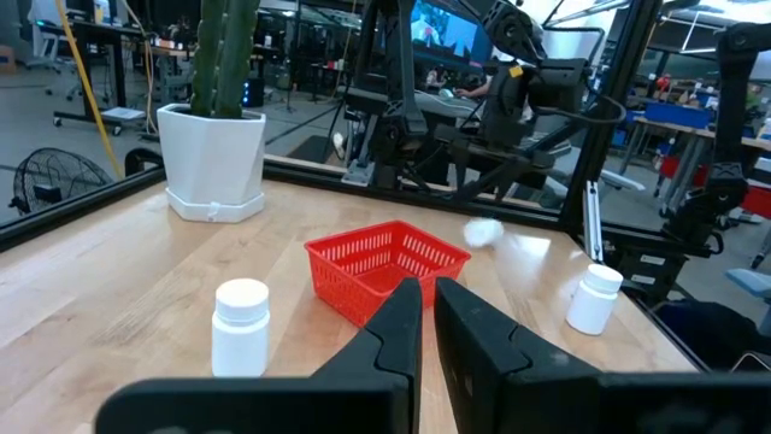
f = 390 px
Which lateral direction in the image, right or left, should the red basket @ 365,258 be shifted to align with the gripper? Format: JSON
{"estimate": "right"}
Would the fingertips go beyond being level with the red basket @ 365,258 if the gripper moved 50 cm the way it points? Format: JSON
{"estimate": true}
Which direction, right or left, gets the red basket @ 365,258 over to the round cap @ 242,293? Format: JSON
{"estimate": "left"}
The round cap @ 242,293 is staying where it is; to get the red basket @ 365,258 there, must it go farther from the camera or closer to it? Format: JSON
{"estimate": "closer"}
